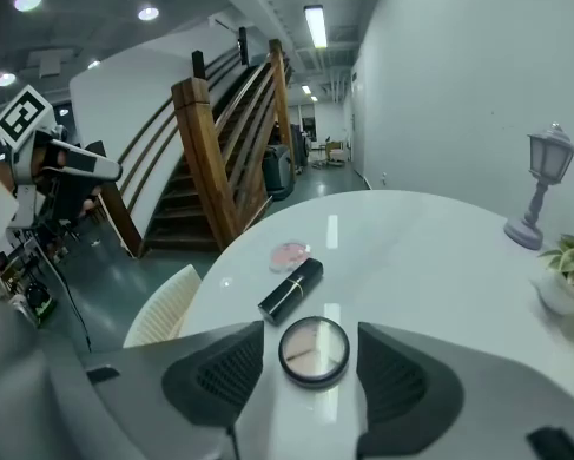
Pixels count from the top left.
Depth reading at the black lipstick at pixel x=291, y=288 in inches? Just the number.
6.1
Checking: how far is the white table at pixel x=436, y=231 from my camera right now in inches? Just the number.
8.2
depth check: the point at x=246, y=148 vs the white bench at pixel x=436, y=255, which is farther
point at x=246, y=148
